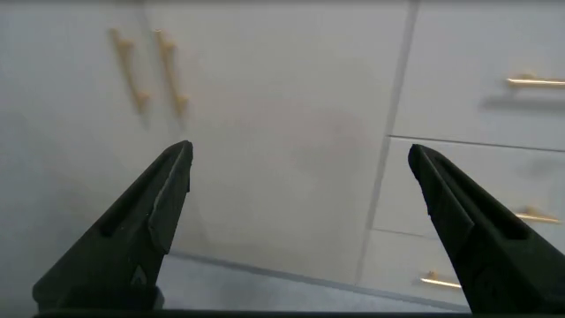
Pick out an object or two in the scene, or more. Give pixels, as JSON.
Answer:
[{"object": "drawer fronts", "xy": [499, 174]}, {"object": "paired door handles", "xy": [131, 75]}]

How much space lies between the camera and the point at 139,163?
1.850 feet
